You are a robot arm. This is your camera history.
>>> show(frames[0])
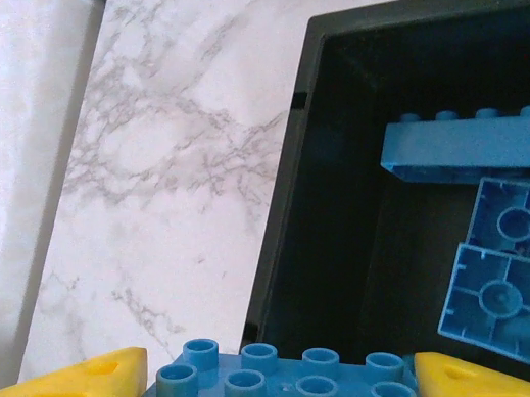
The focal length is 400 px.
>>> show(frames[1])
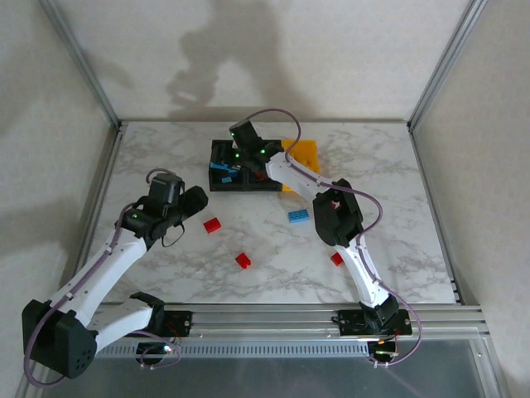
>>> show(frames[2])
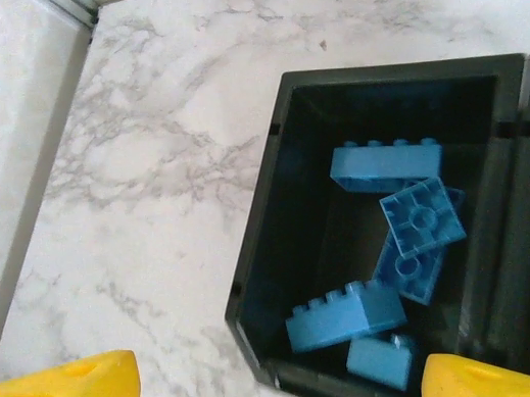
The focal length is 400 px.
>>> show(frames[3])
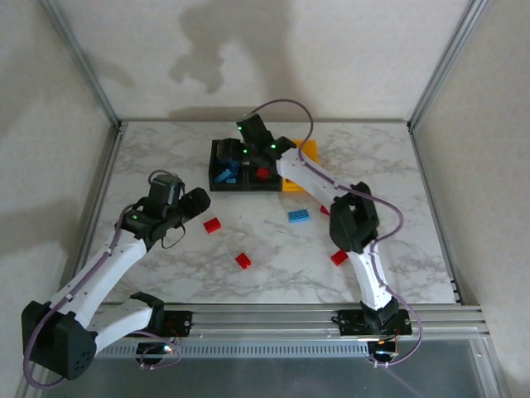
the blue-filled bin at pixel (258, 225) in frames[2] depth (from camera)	21.2 centimeters
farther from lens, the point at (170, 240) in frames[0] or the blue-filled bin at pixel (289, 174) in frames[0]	the point at (170, 240) in frames[0]
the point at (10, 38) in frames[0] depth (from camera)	46.6 centimeters
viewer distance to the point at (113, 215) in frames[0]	37.0 centimeters
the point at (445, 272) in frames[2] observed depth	22.7 centimeters
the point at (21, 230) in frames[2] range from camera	54.0 centimeters
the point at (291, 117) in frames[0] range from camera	15.5 centimeters
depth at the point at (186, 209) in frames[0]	30.8 centimeters
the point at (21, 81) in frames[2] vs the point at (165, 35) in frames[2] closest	the point at (165, 35) in frames[2]
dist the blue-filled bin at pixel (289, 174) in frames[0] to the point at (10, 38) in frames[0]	46.4 centimeters
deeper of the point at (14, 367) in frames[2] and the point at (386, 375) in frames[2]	the point at (14, 367) in frames[2]
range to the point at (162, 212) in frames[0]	32.6 centimeters
